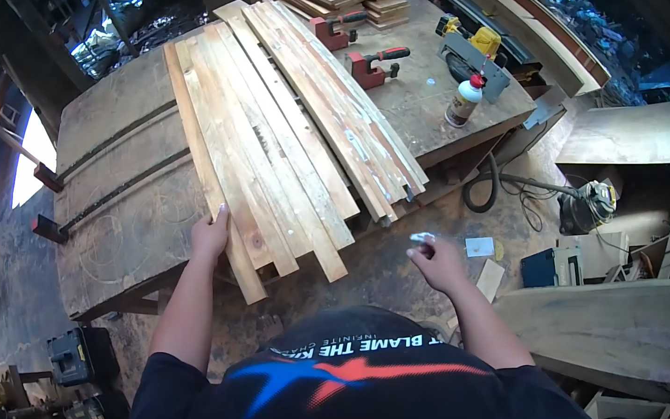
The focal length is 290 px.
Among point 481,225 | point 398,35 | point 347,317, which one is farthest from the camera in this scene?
point 481,225

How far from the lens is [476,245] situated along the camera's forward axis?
158.7cm

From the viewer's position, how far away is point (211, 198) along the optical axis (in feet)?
1.975

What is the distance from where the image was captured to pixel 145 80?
85.1 centimetres

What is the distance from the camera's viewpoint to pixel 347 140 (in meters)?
0.658

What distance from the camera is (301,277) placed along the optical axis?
1.422 meters

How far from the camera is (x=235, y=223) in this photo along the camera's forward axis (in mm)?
599

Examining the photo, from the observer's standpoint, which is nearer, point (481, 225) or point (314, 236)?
point (314, 236)

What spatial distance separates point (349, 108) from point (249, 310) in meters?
1.122

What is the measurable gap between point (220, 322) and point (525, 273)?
1.896 metres

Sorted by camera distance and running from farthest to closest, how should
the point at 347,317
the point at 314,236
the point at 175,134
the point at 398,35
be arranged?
the point at 398,35 → the point at 175,134 → the point at 314,236 → the point at 347,317

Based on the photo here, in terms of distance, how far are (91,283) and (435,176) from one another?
1530 mm

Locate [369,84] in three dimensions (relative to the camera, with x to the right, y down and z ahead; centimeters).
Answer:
(10.9, -37.1, 79.5)

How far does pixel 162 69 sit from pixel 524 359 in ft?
4.495

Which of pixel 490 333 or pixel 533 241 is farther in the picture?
pixel 533 241

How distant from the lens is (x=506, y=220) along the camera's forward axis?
171.0 centimetres

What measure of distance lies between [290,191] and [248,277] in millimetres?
207

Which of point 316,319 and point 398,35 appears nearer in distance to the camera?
point 316,319

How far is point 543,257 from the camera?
1373 millimetres

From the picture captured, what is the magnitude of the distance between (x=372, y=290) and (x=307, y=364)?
126.2 cm

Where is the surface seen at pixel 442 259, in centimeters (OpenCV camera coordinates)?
(20.5, 9.3, 51.6)

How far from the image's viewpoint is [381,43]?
929 mm

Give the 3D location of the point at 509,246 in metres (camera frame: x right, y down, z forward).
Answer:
(1.141, 0.217, 1.617)
